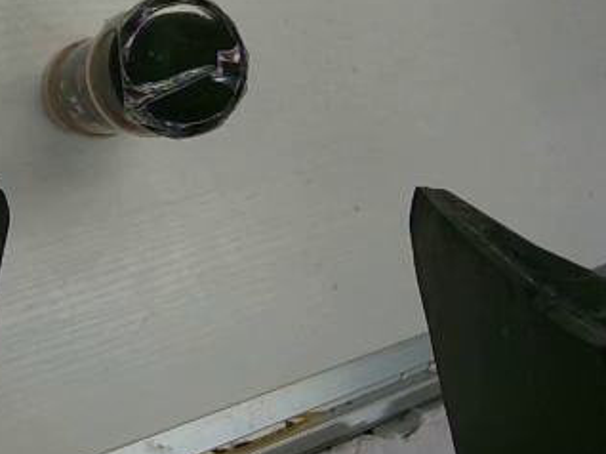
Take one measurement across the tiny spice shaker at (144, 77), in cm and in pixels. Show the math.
Physical size ≈ 3.7 cm
Opposite edges: (144, 0), (144, 134)
Apparent size = 134 - 0 = 134 px
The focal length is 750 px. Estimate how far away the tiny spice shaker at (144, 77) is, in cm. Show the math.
Depth = focal length × physical size / apparent size = 750 × 3.7 / 134 = 20.7 cm
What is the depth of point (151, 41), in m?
0.205
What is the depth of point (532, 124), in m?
0.399
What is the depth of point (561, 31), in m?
0.409
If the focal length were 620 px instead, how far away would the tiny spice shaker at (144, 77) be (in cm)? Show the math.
Depth = focal length × physical size / apparent size = 620 × 3.7 / 134 = 17.1 cm
